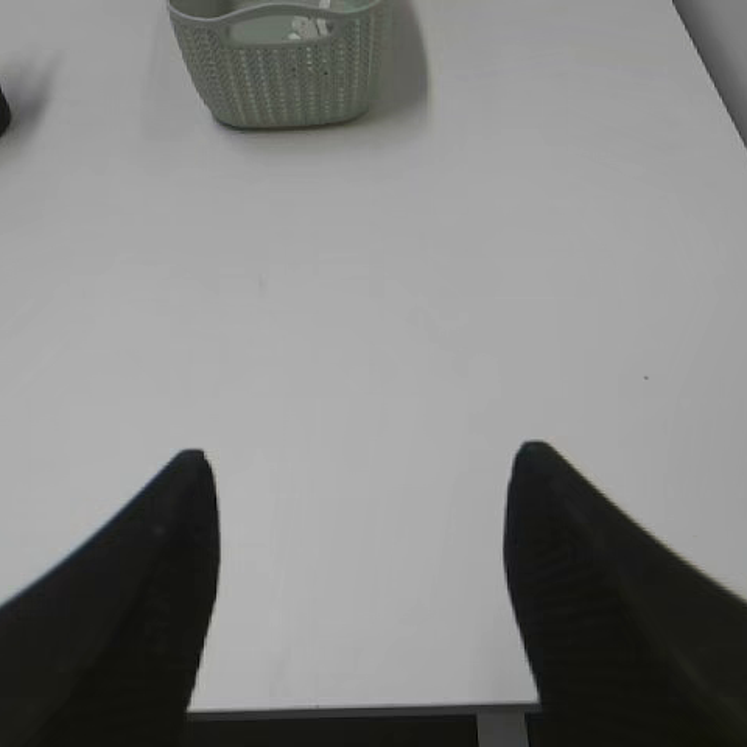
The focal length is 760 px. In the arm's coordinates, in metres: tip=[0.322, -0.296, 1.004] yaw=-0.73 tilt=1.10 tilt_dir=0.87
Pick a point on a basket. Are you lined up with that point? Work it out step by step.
Basket: at (285, 72)
Where the gripper would land if lowered vertically: below the image
Offset right in the image ≈ -0.052 m
Offset up in the image ≈ 0.390 m
Image right, in the arm's axes = (cos(yaw), sin(yaw)) = (cos(-0.73), sin(-0.73)) = (0.745, -0.667)
Image up, in the arm's axes = (-sin(yaw), cos(yaw)) = (0.667, 0.745)
Move = offset right × image right + offset up × image up = -0.052 × (0.745, -0.667) + 0.390 × (0.667, 0.745) = (0.221, 0.325) m
Goal = tip + move = (0.322, -0.296) + (0.221, 0.325) = (0.543, 0.029) m
Distance to move = √(0.221² + 0.325²) = 0.393 m
Lined up (within 0.02 m)? 0.393 ≥ 0.02, so no
